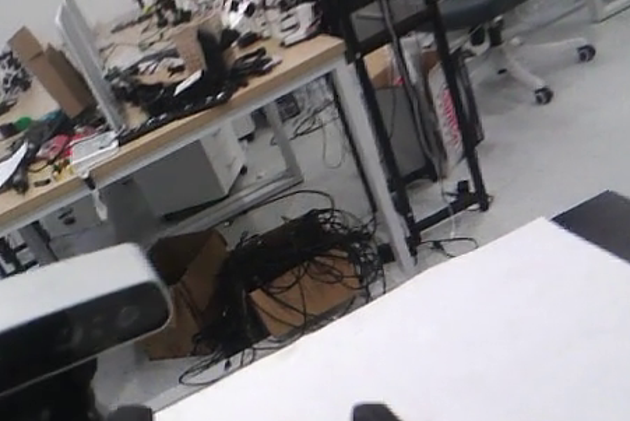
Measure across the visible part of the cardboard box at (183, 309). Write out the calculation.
Real span ≈ 41.3 cm
Edges: (180, 356), (190, 234)
Span in the image = √((190 − 180)² + (356 − 234)²) = 122 px
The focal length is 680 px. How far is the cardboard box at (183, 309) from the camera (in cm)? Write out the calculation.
Depth = focal length × real span / span in the image = 680 × 41.3 / 122 = 230.2 cm
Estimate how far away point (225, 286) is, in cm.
212.4
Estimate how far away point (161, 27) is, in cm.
340.8
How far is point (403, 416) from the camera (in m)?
0.578
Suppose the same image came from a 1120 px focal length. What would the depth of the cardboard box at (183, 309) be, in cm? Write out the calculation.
Depth = focal length × real span / span in the image = 1120 × 41.3 / 122 = 379.1 cm
